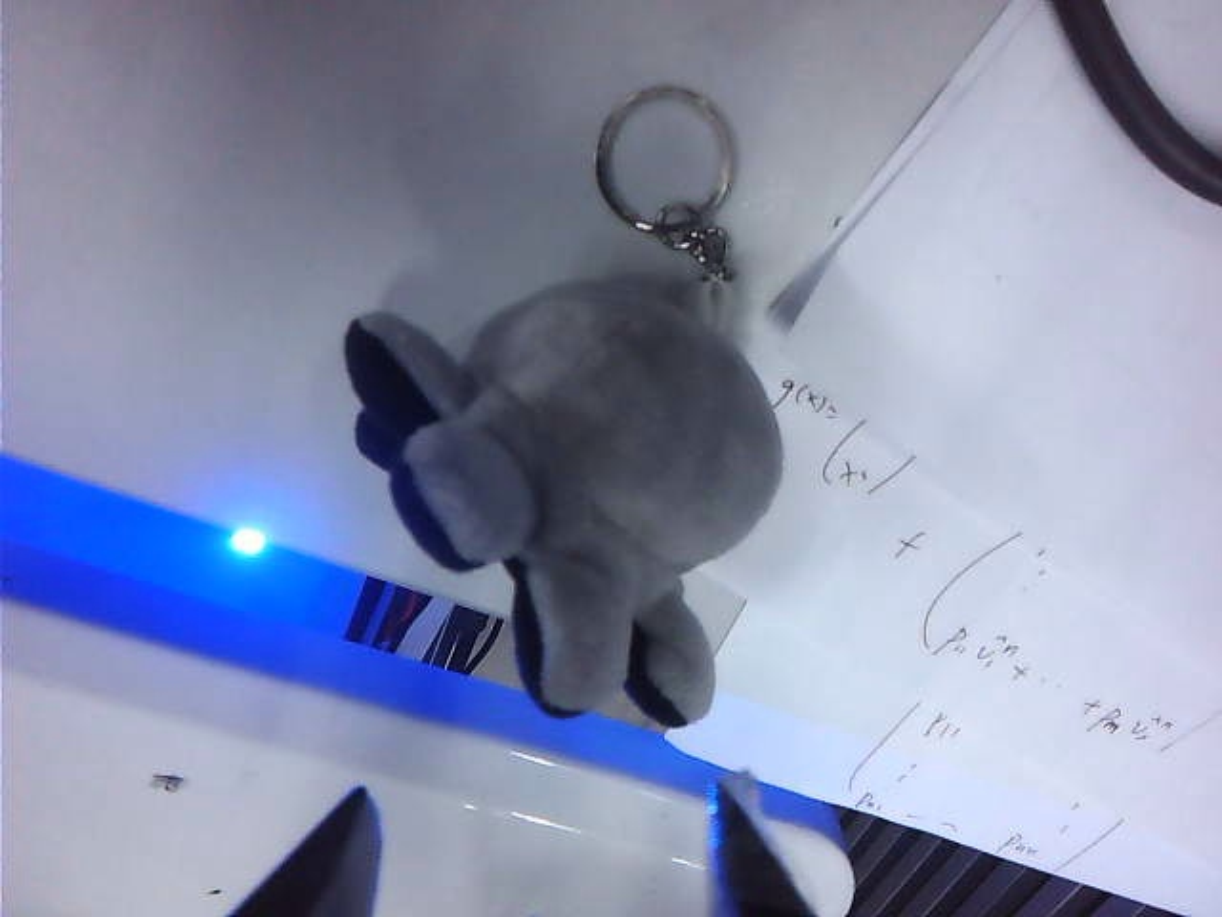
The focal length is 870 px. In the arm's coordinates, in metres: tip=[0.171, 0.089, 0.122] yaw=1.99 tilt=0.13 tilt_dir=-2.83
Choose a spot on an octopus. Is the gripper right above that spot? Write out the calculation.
Octopus: at (602, 461)
Where the gripper would land: (556, 668)
Offset right in the image: about 0.006 m
Offset up in the image: about 0.020 m
Image right, in the arm's axes = (cos(yaw), sin(yaw)) = (cos(1.99), sin(1.99)) = (-0.407, 0.913)
Image up, in the arm's axes = (-sin(yaw), cos(yaw)) = (-0.913, -0.407)
Move = offset right * image right + offset up * image up = 0.006 * (-0.407, 0.913) + 0.020 * (-0.913, -0.407) = (-0.021, -0.003) m
New position = tip + move = (0.171, 0.089) + (-0.021, -0.003) = (0.150, 0.086) m
Length of the move = sqrt((-0.021)^2 + (-0.003)^2) = 0.021 m
Lined up (within 0.02 m)? 0.021 >= 0.02, so no
